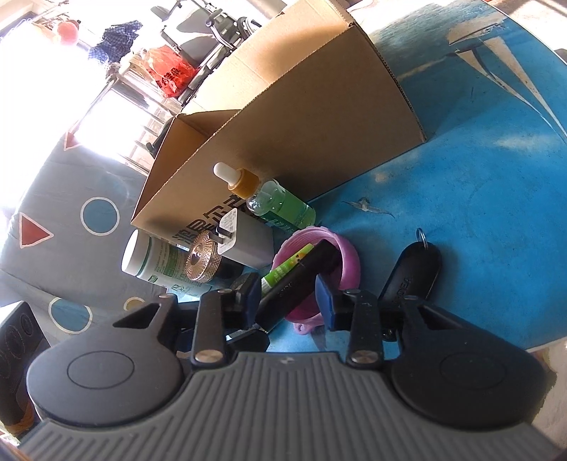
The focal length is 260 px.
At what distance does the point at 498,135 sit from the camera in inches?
6.01

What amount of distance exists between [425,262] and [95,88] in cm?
223.0

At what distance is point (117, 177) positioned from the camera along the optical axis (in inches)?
53.47

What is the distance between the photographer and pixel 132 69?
5.371 feet

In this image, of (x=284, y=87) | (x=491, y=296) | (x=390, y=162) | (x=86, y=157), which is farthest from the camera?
(x=86, y=157)

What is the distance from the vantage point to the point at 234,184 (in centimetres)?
20.9

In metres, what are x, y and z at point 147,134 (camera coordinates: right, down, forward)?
(-1.009, -0.603, 1.659)

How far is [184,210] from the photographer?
279mm

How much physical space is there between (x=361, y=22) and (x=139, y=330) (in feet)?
1.720

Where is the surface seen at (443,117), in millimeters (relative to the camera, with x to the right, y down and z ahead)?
(138, -90, 198)

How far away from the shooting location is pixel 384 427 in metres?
0.035

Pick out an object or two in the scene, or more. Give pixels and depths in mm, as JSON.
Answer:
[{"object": "black key fob", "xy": [414, 273], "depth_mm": 151}]

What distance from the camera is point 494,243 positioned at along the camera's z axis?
0.438 feet

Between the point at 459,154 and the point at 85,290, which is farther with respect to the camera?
the point at 85,290

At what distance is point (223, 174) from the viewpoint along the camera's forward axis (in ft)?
0.662

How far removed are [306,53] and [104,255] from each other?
136.9cm

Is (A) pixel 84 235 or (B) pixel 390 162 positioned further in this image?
(A) pixel 84 235

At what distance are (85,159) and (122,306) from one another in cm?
87.6
